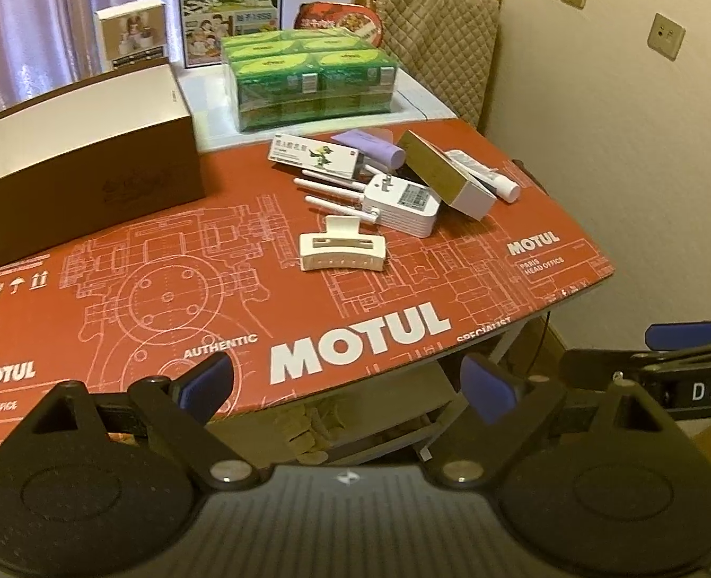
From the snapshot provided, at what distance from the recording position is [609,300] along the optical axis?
97.5 centimetres

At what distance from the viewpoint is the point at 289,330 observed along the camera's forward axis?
0.361 m

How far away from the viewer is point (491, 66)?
1093 mm

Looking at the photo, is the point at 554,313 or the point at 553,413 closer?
the point at 553,413

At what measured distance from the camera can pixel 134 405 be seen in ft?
0.266

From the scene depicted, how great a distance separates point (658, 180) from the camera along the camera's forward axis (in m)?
0.726

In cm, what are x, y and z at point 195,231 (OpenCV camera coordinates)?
(-18.6, -6.5, 43.1)

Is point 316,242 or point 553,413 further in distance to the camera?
point 316,242

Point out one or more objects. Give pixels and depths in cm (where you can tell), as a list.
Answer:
- white tube [484,173]
- lilac tube [372,146]: 47.9 cm
- open brown box [78,173]: 34.6 cm
- small white box [132,32]: 54.7 cm
- red MOTUL mat [359,295]: 39.5 cm
- quilted chair [437,46]: 93.2 cm

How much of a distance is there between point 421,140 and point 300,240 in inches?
8.06

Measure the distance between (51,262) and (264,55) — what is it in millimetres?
457

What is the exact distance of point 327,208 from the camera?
47.2cm

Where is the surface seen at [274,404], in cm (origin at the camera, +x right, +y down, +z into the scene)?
(-6.7, 9.6, 31.5)

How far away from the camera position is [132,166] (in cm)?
38.3

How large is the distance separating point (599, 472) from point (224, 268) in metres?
0.395

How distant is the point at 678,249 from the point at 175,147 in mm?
1055

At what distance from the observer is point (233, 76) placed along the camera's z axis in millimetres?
528

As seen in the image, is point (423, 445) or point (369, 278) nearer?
point (369, 278)
